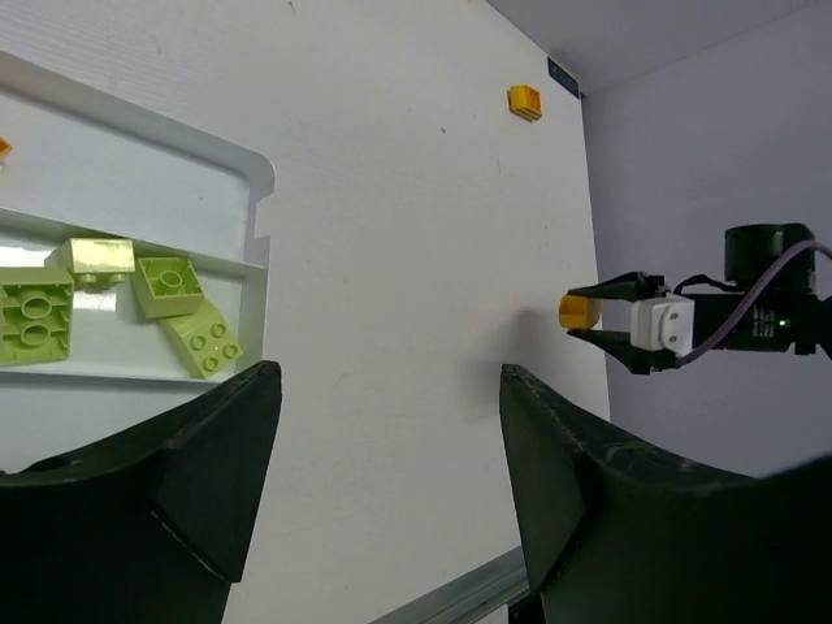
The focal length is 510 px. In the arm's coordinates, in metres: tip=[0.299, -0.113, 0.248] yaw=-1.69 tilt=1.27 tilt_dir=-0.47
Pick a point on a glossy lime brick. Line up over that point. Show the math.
Glossy lime brick: pixel (35, 295)
Where the gripper would land: (112, 403)
Gap right in the picture ≈ -0.051 m
Gap up in the picture ≈ 0.051 m
Picture right, in the arm's axes = (cos(yaw), sin(yaw)) = (cos(-1.69), sin(-1.69)) = (-0.119, -0.993)
Picture up, in the arm's axes = (-sin(yaw), cos(yaw)) = (0.993, -0.119)
Move = gap right × picture right + gap up × picture up = -0.051 × (-0.119, -0.993) + 0.051 × (0.993, -0.119) = (0.057, 0.045) m
Target = tip + move = (0.299, -0.113) + (0.057, 0.045) = (0.356, -0.068) m
Length of the move = √(0.057² + 0.045²) = 0.073 m
Lined up before moving (within 0.02 m)? 0.073 ≥ 0.02, so no
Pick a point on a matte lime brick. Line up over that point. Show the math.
Matte lime brick: pixel (165, 285)
Where the gripper would land: (112, 403)
Gap right in the picture ≈ 0.013 m
Gap up in the picture ≈ 0.071 m
Picture right, in the arm's axes = (cos(yaw), sin(yaw)) = (cos(-1.69), sin(-1.69)) = (-0.119, -0.993)
Picture up, in the arm's axes = (-sin(yaw), cos(yaw)) = (0.993, -0.119)
Move = gap right × picture right + gap up × picture up = 0.013 × (-0.119, -0.993) + 0.071 × (0.993, -0.119) = (0.069, -0.021) m
Target = tip + move = (0.299, -0.113) + (0.069, -0.021) = (0.368, -0.134) m
Length of the move = √(0.069² + (-0.021)²) = 0.072 m
Lined up before moving (within 0.02 m)? 0.072 ≥ 0.02, so no
